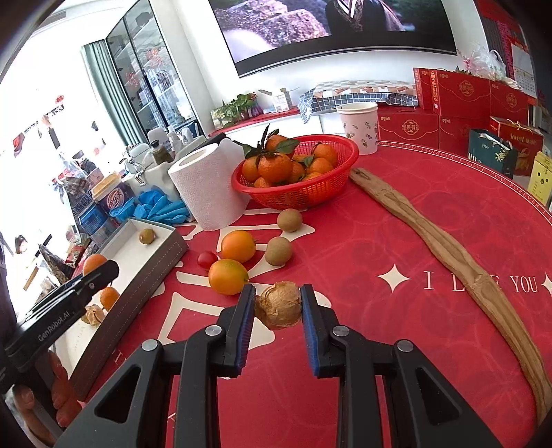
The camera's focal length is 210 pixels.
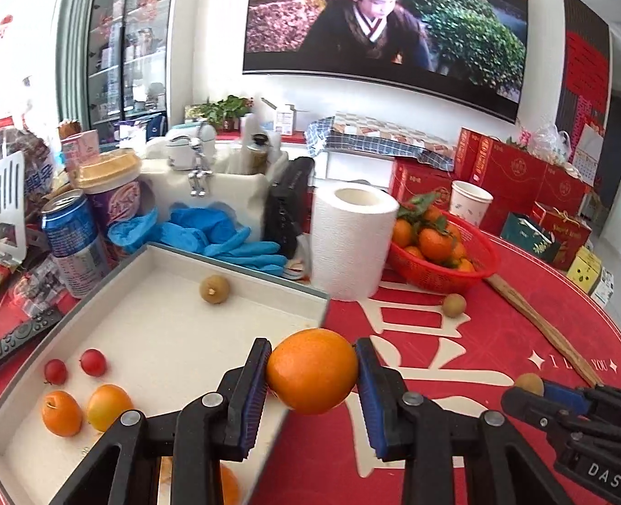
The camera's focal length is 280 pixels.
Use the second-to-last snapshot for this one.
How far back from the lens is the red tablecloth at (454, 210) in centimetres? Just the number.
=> 17.9
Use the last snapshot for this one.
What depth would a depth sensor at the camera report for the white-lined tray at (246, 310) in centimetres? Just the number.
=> 25.1
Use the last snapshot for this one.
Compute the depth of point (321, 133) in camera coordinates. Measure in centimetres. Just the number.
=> 147.2
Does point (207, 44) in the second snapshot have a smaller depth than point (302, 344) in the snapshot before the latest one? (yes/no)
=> No.
